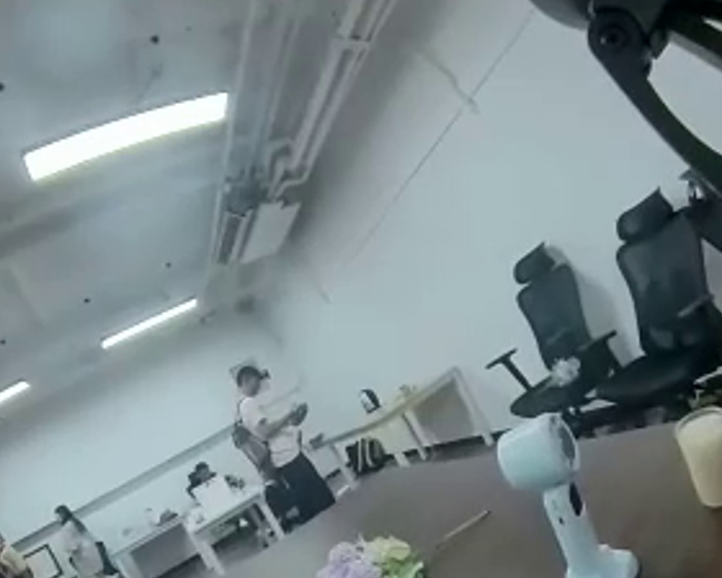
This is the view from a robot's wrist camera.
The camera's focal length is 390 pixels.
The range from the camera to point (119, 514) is 3.82 m.
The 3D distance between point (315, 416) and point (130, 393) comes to 2.85 m.
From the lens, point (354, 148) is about 3.58 m away.
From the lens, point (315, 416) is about 5.80 m away.
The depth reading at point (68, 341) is 3.60 m.
